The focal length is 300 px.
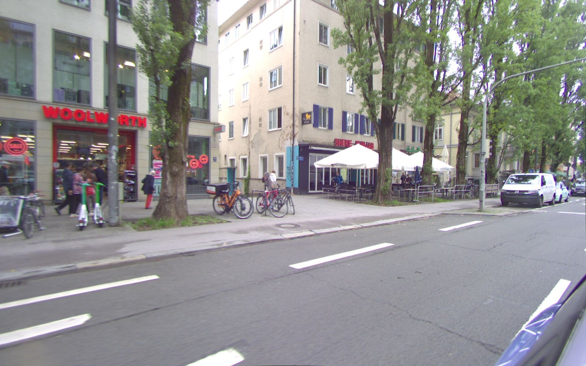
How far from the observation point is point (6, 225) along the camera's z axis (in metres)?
7.26

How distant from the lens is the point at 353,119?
25210 millimetres

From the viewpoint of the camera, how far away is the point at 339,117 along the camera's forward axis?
23853 millimetres

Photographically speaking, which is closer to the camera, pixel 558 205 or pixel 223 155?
pixel 558 205

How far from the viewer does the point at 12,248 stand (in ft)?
19.6

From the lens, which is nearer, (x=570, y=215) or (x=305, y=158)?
(x=570, y=215)

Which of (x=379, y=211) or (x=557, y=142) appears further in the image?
(x=557, y=142)

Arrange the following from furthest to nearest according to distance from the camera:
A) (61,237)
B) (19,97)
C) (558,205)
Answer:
(558,205)
(19,97)
(61,237)

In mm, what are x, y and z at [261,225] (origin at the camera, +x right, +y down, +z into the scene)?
(-837, 1324, 9010)

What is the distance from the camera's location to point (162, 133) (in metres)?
8.91

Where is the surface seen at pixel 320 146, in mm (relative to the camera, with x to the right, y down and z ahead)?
(2194, -2236, 21357)

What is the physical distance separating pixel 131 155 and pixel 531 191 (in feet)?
71.3

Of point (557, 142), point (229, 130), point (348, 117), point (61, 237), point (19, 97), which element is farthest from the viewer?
point (557, 142)

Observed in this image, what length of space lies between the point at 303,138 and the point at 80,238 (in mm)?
16251

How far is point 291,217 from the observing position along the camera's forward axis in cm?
1083

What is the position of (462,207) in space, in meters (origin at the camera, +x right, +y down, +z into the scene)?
(8.74, 1.38, 15.26)

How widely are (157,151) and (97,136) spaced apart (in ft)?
32.8

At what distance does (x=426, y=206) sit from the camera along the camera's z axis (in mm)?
15648

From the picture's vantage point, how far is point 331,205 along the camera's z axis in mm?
15240

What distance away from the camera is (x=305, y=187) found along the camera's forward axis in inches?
854

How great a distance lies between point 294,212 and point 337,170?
12.4 m

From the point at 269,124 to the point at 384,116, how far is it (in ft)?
33.7

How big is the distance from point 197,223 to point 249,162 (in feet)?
58.6
